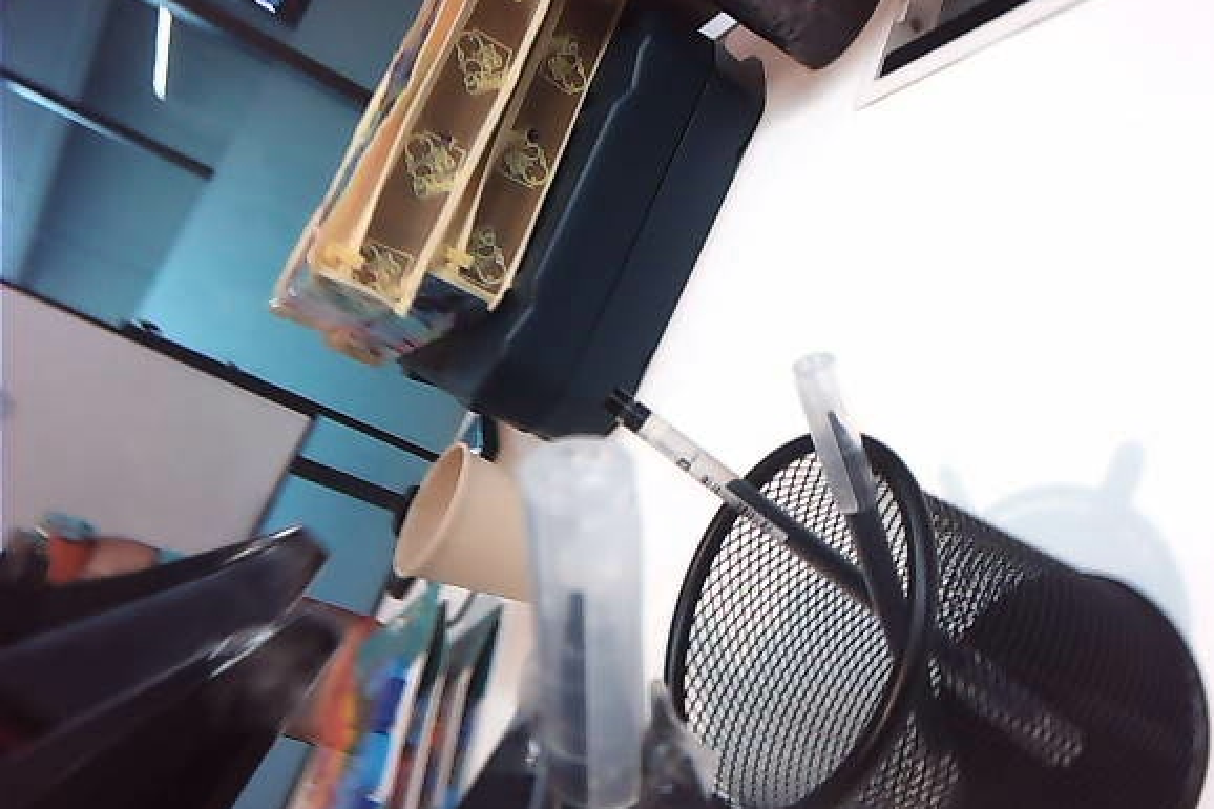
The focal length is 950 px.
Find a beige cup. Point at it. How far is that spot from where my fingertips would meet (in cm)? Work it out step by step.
Where the fingertips would meet: at (595, 715), depth ≈ 9.6 cm
Beige cup: at (465, 530), depth ≈ 48.3 cm
Ahead = object depth - fingertip depth = 48.3 - 9.6 = 38.7 cm
Right of the fingertips ≈ -10.2 cm
Down from the fingertips ≈ 5.7 cm
Total distance = √(ahead² + right² + down²) = √(38.7² + (-10.2)² + 5.7²) = 40.4 cm
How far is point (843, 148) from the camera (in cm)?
50.3
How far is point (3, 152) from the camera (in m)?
3.07
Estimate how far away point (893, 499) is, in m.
0.21
